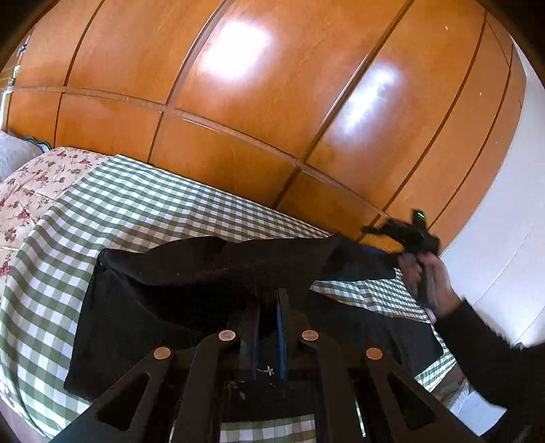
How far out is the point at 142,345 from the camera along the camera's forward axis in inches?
6.82

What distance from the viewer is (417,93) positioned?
42.8 centimetres

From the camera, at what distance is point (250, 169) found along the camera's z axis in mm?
550

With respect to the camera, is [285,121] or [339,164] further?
[339,164]

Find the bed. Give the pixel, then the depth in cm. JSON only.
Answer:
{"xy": [102, 218], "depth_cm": 26.6}

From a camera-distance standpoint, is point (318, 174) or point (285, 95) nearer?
point (285, 95)

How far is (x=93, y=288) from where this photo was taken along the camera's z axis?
18.4cm

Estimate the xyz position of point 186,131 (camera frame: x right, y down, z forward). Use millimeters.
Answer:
(-210, -265, 451)

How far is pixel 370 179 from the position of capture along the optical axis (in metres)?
0.62

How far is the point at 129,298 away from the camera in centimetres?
20.1

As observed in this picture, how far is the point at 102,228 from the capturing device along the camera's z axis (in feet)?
0.83

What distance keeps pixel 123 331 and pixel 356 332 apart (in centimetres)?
39.4

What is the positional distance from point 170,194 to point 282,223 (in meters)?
0.30

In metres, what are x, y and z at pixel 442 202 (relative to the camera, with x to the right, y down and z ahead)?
(0.823, -0.161, 0.736)

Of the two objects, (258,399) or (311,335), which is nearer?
(311,335)

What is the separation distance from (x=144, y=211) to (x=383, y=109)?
669 millimetres

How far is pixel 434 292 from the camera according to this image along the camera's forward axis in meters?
0.29

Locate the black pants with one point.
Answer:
[211, 269]

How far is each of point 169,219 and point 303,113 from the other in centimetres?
41.0
